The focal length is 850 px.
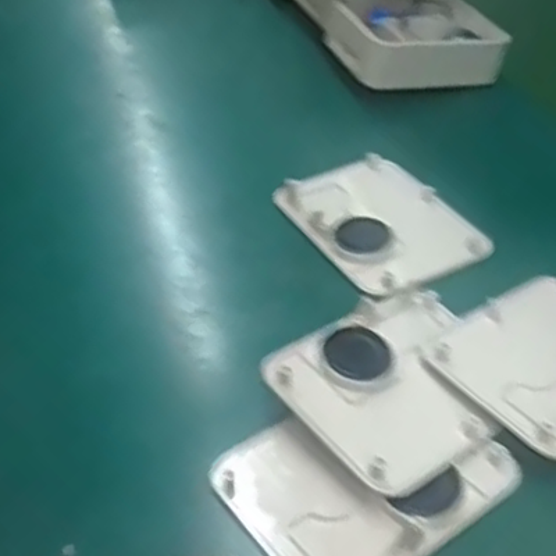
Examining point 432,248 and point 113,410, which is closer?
point 432,248

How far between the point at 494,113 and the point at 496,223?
95 mm

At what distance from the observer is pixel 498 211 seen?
74.8cm

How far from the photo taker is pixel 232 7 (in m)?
0.94

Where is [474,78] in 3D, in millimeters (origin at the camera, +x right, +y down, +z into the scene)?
(165, -168, 713)

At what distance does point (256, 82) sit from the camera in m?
0.99

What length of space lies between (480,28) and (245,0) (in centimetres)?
31.3

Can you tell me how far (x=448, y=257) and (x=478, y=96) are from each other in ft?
0.79

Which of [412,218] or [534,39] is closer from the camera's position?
[412,218]

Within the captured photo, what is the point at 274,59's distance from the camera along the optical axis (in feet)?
3.13

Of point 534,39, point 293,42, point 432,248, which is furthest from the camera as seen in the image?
point 293,42

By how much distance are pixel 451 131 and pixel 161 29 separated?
1.278 feet

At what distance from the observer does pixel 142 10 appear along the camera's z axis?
0.95 metres

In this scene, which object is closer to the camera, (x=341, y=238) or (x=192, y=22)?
(x=341, y=238)

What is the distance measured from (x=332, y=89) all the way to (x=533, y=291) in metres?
0.51

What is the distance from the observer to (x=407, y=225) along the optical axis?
1.886 feet

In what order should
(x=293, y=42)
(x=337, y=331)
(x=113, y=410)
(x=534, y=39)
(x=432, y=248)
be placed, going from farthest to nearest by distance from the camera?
(x=113, y=410) → (x=293, y=42) → (x=534, y=39) → (x=432, y=248) → (x=337, y=331)

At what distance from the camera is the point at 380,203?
592 mm

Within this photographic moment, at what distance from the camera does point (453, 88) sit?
721 millimetres

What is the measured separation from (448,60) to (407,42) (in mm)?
43

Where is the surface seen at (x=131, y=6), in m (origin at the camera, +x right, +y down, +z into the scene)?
(-0.164, -0.303, 0.941)

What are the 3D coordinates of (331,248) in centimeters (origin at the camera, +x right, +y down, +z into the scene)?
(3.5, -1.9, 54.9)

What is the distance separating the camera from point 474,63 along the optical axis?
0.70 meters
